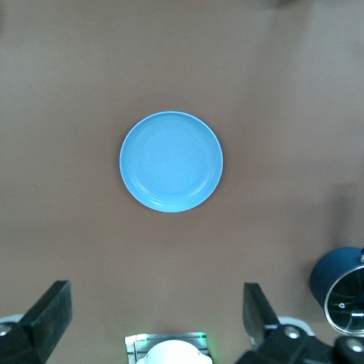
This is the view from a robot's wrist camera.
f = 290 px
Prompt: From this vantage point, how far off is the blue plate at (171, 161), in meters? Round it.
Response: It's 0.59 m away.

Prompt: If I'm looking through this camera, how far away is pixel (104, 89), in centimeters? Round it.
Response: Depth: 55 cm.

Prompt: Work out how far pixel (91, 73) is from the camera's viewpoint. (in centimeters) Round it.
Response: It's roughly 54 cm from the lens.

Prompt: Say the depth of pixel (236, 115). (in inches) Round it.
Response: Roughly 22 in.

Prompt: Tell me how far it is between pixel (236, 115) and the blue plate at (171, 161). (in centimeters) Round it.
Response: About 15 cm, straight-line.

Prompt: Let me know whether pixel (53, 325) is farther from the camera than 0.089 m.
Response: yes

